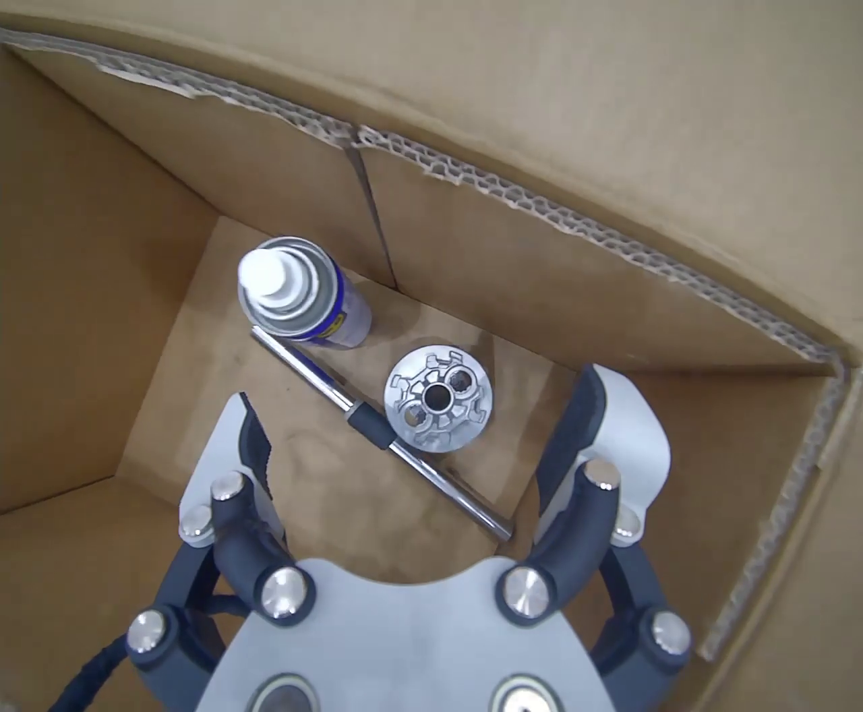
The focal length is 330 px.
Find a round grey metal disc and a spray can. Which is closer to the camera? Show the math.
Round grey metal disc: at (439, 401), depth ≈ 21.0 cm
Spray can: at (292, 290), depth ≈ 13.0 cm
Compare the depths: 13.0 < 21.0
Closer to the camera: spray can
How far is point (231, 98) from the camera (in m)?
0.084
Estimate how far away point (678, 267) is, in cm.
7.8
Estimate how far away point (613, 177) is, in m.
0.068
